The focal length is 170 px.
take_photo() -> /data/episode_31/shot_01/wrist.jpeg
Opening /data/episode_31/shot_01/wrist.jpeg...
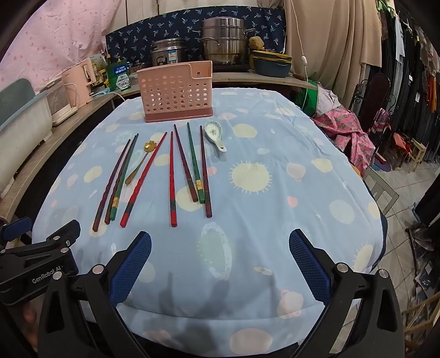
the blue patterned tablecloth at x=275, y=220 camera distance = 0.208 metres
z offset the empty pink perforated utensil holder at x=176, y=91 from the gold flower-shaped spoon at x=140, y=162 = 0.065 metres
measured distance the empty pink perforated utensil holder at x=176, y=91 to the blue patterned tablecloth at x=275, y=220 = 0.357 metres
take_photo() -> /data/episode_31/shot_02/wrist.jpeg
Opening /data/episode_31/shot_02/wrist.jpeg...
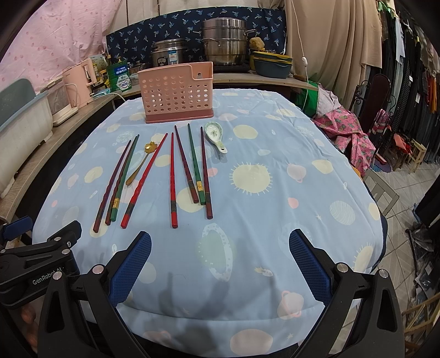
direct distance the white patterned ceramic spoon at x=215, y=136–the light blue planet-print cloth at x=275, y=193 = 0.175 metres
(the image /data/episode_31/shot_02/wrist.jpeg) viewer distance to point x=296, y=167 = 0.280 metres
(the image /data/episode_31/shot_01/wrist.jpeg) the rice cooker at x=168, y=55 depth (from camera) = 0.794 metres
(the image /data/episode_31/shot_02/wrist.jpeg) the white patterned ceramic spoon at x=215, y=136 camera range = 0.343 metres
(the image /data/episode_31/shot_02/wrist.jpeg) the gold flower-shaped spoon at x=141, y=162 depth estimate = 0.296 metres
